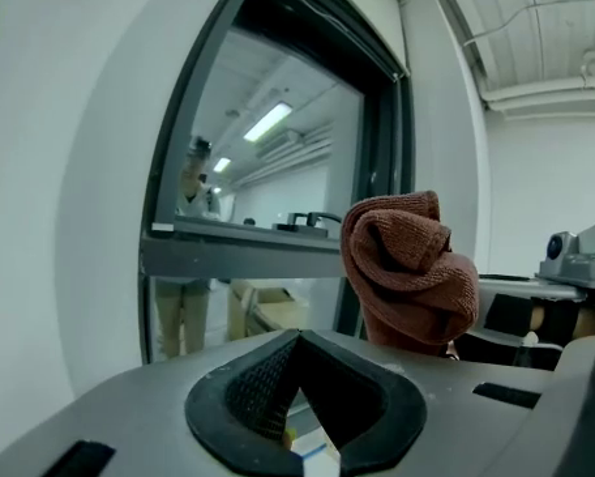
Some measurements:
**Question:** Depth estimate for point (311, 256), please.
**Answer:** 19 inches

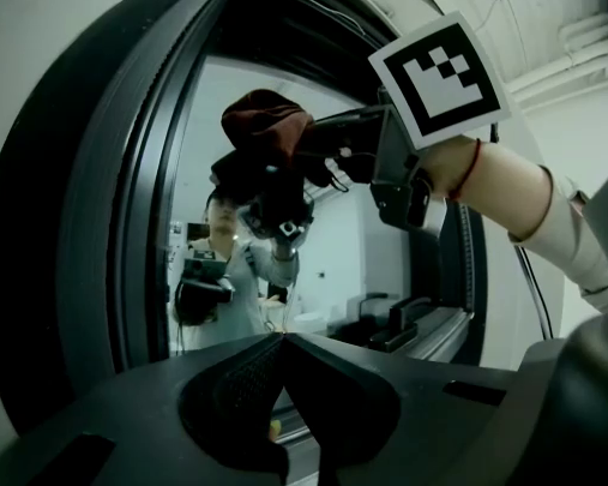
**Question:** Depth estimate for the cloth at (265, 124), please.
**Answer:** 5 inches

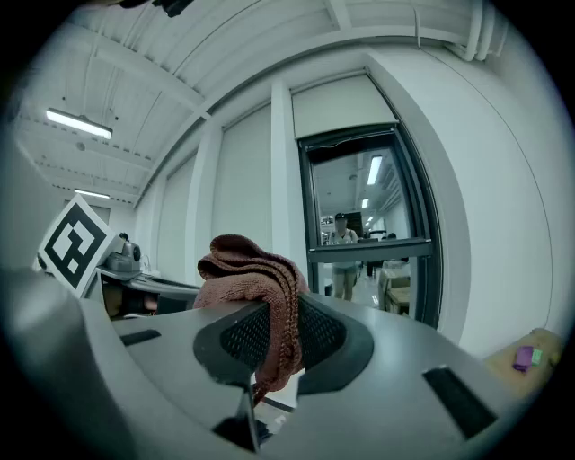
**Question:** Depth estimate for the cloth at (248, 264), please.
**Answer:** 4 inches

